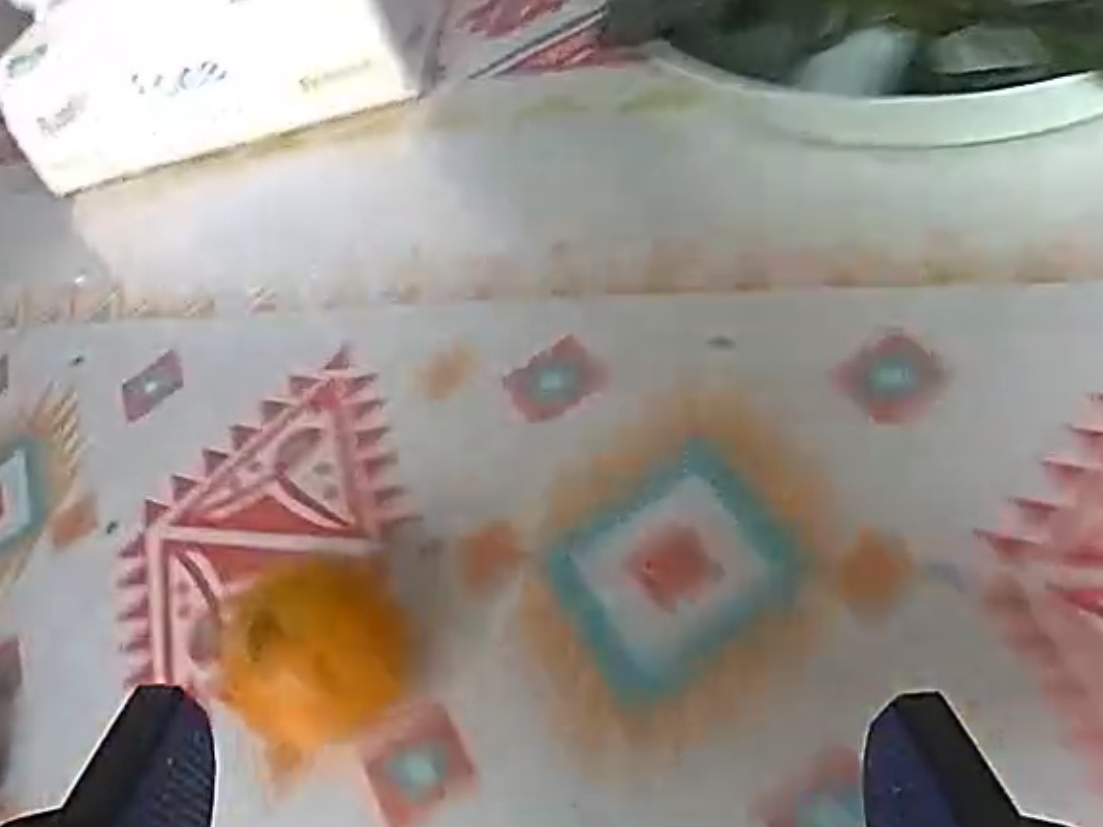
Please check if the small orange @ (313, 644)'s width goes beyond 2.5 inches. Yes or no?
no
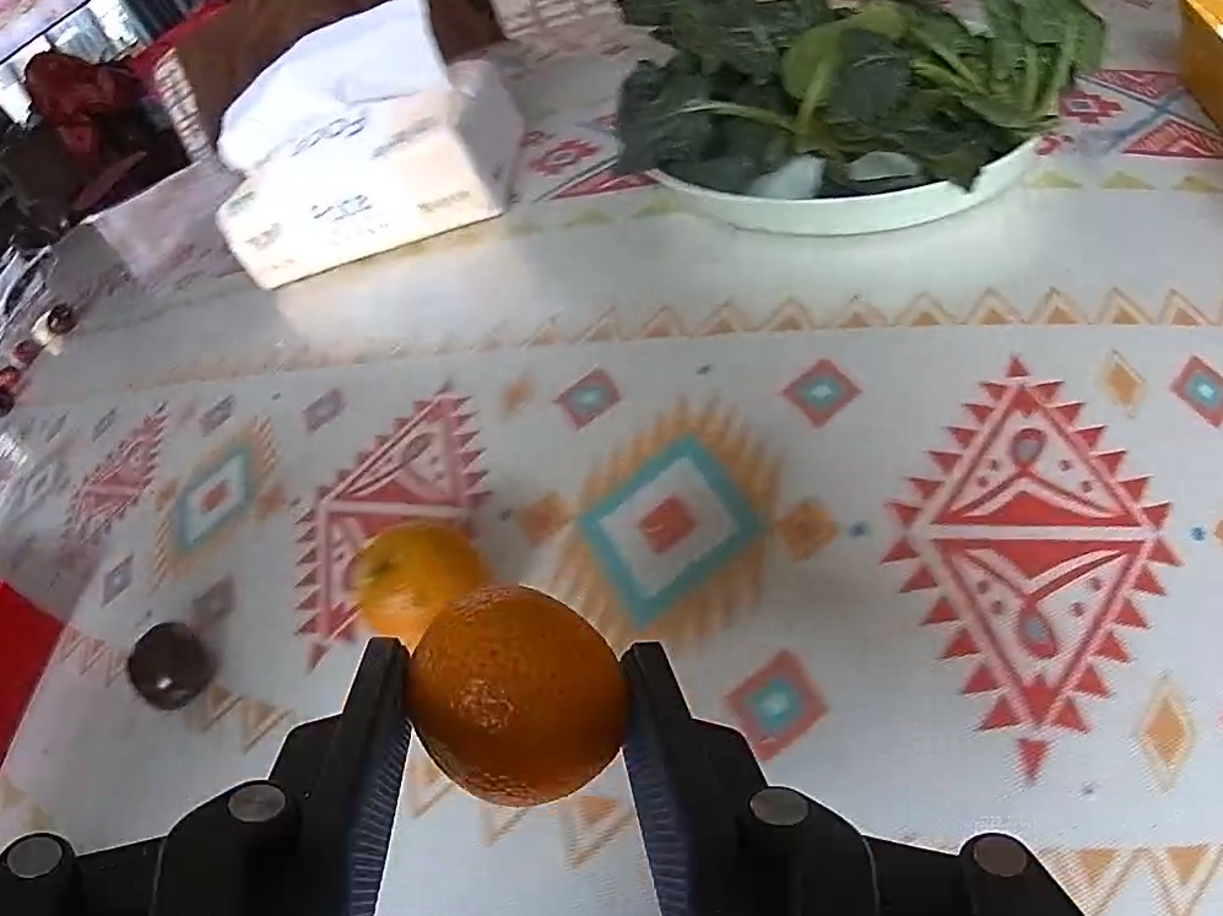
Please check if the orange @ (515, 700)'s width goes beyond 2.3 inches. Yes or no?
no
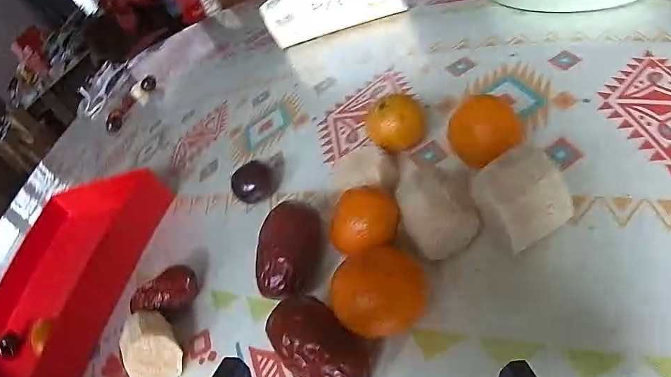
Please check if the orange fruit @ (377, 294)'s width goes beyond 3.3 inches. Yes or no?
no
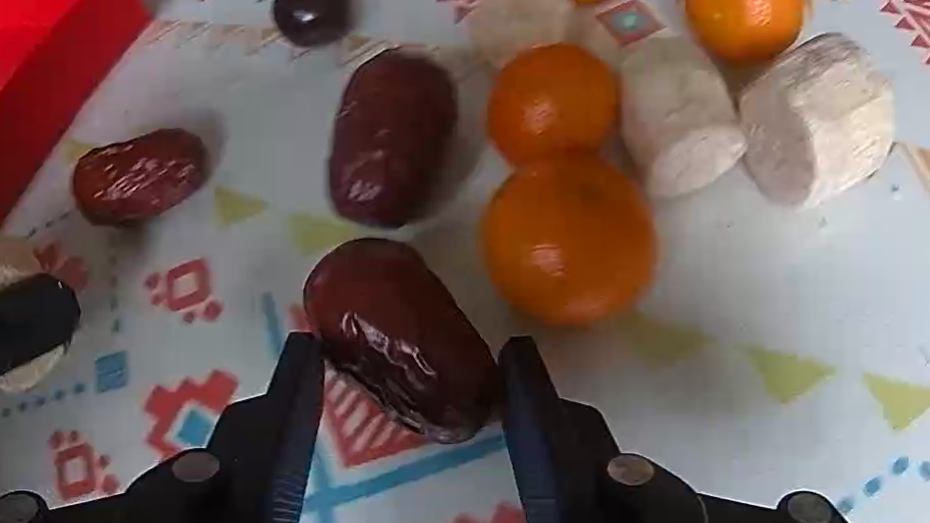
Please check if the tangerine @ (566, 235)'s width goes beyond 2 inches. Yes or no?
no
